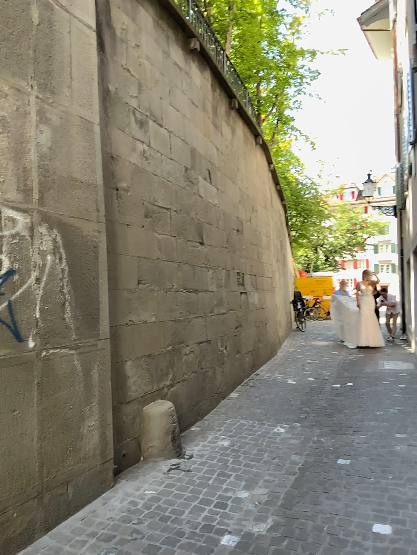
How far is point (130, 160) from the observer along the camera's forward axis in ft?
13.7

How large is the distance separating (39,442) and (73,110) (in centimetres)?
227

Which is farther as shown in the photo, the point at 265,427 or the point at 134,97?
the point at 265,427

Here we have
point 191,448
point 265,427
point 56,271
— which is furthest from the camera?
point 265,427

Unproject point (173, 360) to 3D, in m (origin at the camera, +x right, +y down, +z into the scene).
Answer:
(-0.36, 0.86, 4.73)

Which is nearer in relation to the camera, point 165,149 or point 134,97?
point 134,97

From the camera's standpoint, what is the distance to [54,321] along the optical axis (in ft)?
10.0

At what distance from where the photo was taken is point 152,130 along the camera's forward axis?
462 centimetres

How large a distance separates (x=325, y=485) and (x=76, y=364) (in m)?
2.02

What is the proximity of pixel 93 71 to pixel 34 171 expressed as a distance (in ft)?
3.70

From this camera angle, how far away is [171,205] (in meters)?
4.91

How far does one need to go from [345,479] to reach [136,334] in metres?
2.05

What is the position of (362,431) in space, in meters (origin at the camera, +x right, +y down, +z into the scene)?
(1.49, 1.51, 4.51)

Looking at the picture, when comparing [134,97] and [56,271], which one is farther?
[134,97]

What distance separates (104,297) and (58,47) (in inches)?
70.4

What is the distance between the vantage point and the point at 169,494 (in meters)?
3.36

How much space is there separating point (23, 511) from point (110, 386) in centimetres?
111

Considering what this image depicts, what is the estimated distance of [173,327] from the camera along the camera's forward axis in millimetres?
4770

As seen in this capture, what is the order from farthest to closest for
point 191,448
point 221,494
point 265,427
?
1. point 265,427
2. point 191,448
3. point 221,494

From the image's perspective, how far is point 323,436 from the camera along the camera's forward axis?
14.6ft

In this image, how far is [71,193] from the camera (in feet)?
10.7

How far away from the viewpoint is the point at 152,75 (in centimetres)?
475

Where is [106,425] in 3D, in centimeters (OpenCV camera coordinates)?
(-79, 114, 355)
